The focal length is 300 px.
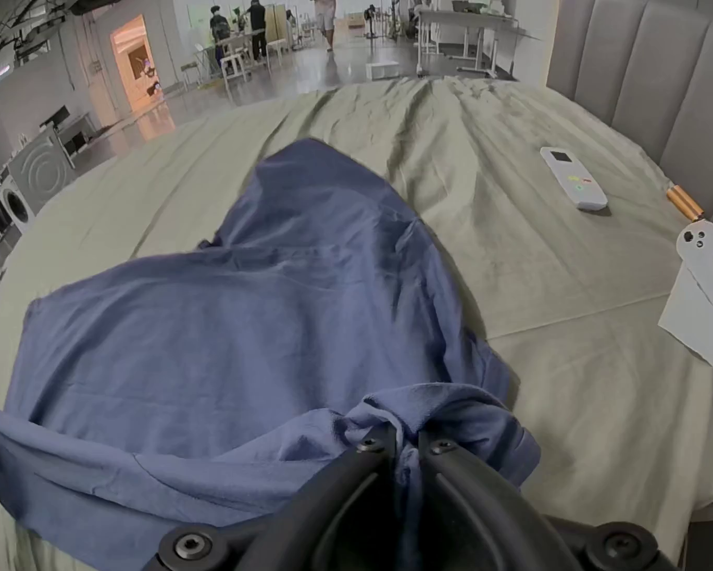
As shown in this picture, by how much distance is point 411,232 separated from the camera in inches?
9.66

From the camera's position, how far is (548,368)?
0.560 ft

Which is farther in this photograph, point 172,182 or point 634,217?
point 172,182

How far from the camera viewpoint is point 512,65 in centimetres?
224.0

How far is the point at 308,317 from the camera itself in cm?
22.9

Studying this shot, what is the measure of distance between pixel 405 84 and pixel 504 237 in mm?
594

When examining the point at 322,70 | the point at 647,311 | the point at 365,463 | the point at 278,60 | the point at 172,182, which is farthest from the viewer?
the point at 278,60

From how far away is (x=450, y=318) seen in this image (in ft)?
0.62

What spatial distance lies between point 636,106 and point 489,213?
0.49m

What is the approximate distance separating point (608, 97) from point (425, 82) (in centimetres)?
45.0

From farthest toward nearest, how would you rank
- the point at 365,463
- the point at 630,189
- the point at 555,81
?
the point at 555,81 → the point at 630,189 → the point at 365,463

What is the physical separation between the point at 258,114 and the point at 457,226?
587mm

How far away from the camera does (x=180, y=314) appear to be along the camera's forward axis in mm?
251

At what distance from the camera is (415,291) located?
0.21m

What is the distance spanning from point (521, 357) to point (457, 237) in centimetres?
12.6

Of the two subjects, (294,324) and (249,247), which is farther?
(249,247)

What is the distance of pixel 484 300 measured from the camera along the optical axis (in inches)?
8.40

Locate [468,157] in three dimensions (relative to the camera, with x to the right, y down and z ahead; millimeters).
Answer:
(143, -172, 350)

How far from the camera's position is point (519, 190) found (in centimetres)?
29.6

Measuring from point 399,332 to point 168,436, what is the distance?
0.19 meters

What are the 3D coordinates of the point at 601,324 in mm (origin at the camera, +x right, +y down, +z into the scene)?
(195, 30, 180)

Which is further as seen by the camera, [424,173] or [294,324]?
[424,173]

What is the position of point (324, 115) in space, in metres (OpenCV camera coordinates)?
(-0.072, -0.326, 0.516)
